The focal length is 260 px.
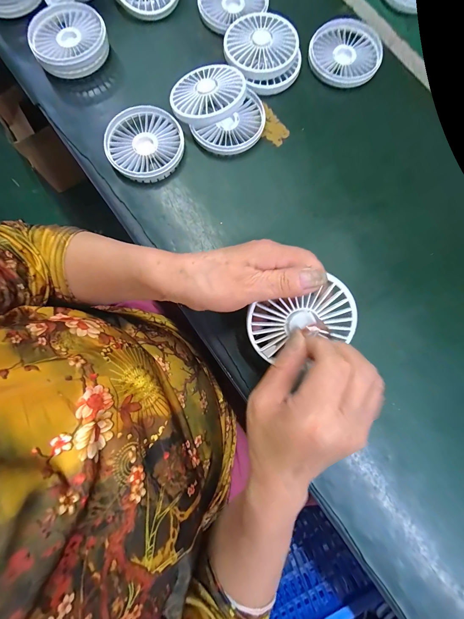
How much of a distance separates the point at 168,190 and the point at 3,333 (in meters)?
0.220

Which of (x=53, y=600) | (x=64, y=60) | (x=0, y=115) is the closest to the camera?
(x=53, y=600)

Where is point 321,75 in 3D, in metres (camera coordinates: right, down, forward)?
(0.114, -0.295, 0.329)

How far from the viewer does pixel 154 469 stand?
0.208m

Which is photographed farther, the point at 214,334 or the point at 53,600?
the point at 214,334

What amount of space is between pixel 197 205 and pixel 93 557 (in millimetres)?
311

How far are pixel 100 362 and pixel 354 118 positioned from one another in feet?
1.329

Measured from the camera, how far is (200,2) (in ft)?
1.113

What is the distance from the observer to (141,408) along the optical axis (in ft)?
0.726

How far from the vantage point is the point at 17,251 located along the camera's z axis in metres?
0.226

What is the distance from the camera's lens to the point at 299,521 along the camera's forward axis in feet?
2.628

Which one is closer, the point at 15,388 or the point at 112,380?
the point at 15,388

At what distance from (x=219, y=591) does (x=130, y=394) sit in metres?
0.194

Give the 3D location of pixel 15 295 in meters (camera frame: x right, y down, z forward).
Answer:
(-0.178, -0.012, 0.215)

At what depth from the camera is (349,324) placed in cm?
21.6

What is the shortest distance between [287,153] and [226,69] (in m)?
0.117

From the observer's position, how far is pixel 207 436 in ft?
0.986

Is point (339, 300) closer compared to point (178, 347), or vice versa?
point (339, 300)

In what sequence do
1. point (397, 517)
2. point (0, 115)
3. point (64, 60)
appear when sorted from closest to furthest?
point (397, 517) → point (64, 60) → point (0, 115)

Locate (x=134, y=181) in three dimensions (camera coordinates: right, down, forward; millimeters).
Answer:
(-114, -150, 304)

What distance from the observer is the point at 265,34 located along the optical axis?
1.017 ft

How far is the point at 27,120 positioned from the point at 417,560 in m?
1.414

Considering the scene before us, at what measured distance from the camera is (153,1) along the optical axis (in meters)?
0.340
